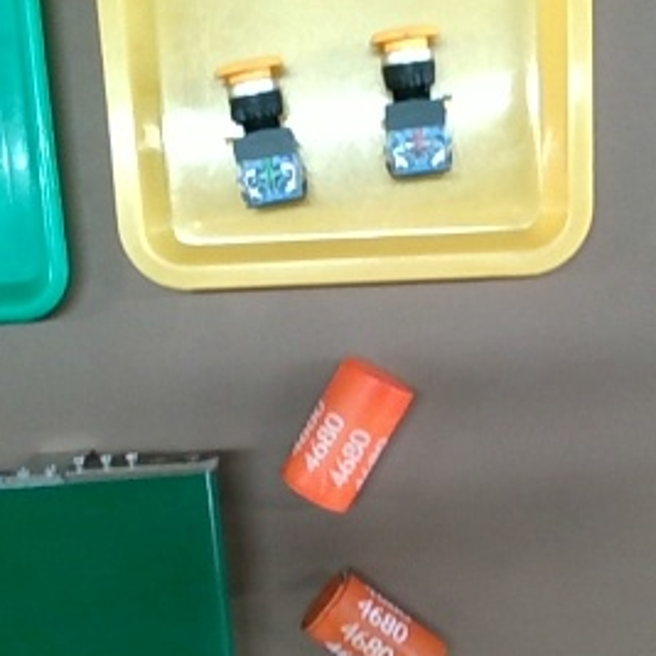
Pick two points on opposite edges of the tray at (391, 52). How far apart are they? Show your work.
Real size ≈ 26.5 cm
Edge pixels: (104, 52), (590, 52)
Apparent size = 590 - 104 = 486 px
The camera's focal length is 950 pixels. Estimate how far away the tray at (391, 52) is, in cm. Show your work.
Depth = focal length × real size / apparent size = 950 × 26.5 / 486 = 51.8 cm
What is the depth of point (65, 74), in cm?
53.8
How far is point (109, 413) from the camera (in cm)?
57.5
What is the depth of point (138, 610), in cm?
52.8
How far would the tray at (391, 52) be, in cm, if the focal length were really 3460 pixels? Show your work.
Depth = focal length × real size / apparent size = 3460 × 26.5 / 486 = 188.7 cm
